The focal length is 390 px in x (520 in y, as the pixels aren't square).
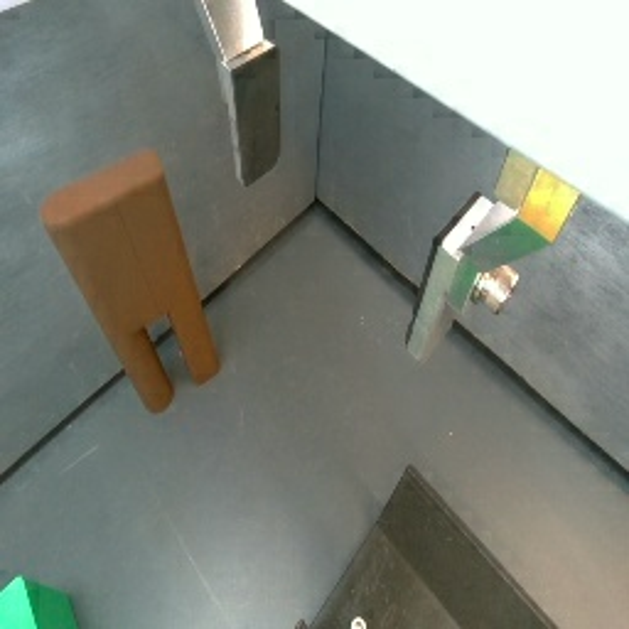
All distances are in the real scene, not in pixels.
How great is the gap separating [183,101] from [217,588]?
292 millimetres

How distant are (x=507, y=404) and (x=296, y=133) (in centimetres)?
27.3

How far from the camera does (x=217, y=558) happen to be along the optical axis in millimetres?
260

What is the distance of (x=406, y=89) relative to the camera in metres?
0.362

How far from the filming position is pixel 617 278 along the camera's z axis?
0.910ft

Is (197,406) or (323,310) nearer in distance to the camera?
(197,406)

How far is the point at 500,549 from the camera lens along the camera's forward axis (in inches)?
10.26

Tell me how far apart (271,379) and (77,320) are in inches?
6.17

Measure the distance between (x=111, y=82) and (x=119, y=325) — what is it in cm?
16.3

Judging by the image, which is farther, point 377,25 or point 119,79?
point 119,79

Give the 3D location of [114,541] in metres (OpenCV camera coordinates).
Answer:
(-0.134, 0.117, 0.265)

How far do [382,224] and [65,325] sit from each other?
0.919 ft

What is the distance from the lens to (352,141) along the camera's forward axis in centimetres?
38.9

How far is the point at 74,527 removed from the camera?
27.0cm

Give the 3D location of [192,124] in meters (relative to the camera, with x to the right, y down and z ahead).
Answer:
(-0.101, -0.128, 0.339)

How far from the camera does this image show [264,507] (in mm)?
275

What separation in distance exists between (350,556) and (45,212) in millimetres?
237

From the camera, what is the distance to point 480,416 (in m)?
0.305

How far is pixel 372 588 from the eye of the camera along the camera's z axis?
9.64 inches

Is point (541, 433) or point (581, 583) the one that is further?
point (541, 433)

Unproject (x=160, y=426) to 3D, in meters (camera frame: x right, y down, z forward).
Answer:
(-0.116, 0.065, 0.304)

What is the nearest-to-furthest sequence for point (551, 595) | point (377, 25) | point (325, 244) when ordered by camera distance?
point (377, 25)
point (551, 595)
point (325, 244)

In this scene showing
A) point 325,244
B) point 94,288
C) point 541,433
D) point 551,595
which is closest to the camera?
point 94,288
